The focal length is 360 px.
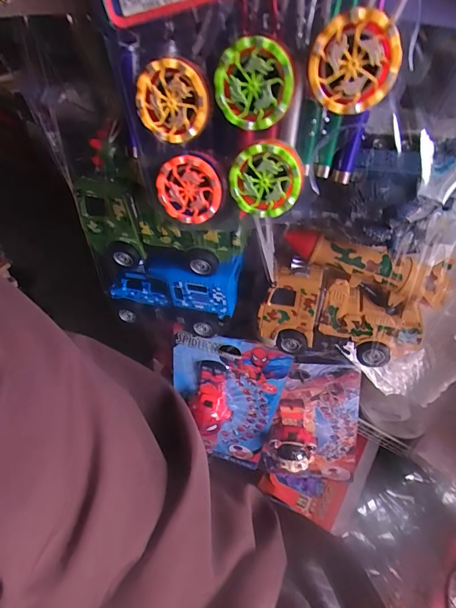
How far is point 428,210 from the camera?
0.229 metres

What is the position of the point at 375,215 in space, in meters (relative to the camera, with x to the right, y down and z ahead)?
(0.100, -0.060, 0.244)

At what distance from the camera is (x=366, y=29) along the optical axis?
168 mm

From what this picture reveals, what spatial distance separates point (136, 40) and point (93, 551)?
10.23 inches

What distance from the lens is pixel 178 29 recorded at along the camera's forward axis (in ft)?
0.690

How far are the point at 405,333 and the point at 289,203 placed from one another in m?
0.178

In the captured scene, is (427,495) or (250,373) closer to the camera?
(250,373)

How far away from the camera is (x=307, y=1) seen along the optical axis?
188 mm

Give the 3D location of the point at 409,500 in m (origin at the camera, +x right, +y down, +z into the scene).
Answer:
(0.244, 0.264, 0.484)

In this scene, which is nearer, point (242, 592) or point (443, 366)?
point (242, 592)

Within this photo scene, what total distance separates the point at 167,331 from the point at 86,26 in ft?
1.281

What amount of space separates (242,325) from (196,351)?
7.0cm

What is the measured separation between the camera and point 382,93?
18.0 cm

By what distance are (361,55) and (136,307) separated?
0.985 feet

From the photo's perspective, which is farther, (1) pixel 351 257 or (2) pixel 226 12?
(1) pixel 351 257

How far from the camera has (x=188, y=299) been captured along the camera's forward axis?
0.356 metres

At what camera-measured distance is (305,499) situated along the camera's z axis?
1.952 ft

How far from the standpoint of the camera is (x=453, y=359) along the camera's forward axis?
0.392 meters

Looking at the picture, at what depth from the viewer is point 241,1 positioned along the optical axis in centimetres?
18.3

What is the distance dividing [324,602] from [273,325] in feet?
0.753

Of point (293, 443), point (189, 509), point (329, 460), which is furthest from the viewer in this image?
point (329, 460)

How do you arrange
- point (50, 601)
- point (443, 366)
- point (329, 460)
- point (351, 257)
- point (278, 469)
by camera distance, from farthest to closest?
point (278, 469)
point (329, 460)
point (443, 366)
point (351, 257)
point (50, 601)

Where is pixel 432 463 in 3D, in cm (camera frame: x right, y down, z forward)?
(30.2, 23.6, 53.2)
